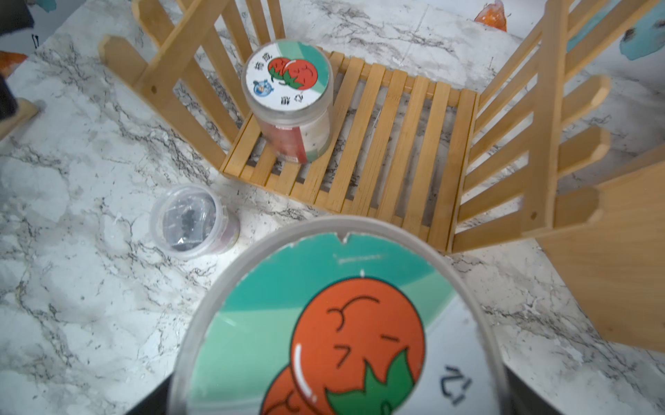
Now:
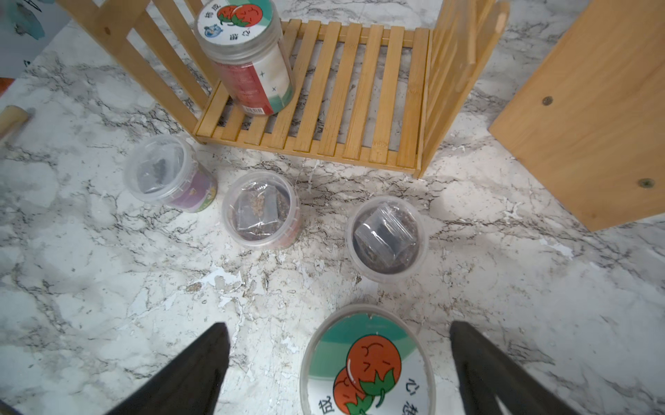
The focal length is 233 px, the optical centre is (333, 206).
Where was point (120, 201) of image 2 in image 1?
[135, 228]
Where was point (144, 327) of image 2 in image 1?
[155, 373]
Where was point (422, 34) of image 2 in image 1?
[468, 96]
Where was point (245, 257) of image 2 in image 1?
hidden
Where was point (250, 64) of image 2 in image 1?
[297, 127]
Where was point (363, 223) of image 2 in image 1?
hidden
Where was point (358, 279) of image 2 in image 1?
hidden
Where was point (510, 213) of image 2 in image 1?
[529, 307]
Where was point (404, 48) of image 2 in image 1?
[448, 106]
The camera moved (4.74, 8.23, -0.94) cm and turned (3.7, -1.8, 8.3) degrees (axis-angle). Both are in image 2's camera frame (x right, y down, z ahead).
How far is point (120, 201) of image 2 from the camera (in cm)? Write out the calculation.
Match in image 1: (135, 228)
Lens distortion: small
With the camera's turn undone = (135, 228) rotated by (-3.7, 1.8, -8.3) degrees = (151, 270)
Shift in y = 270 − 201 = 69 px
Pixels from centre = 270 − 206 = 64 px
Depth = (focal length × move down − pixels from centre × move ahead) ÷ shift = (233 × 8.23 − 64 × (-0.94)) ÷ 69 = (1917.59 − (-60.16)) ÷ 69 = 1977.75 ÷ 69 = 28.7 cm
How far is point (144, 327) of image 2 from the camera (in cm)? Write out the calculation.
Match in image 1: (155, 373)
Lens distortion: small, but non-square pixels can throw off triangulation
Depth ≈ 24.3 cm
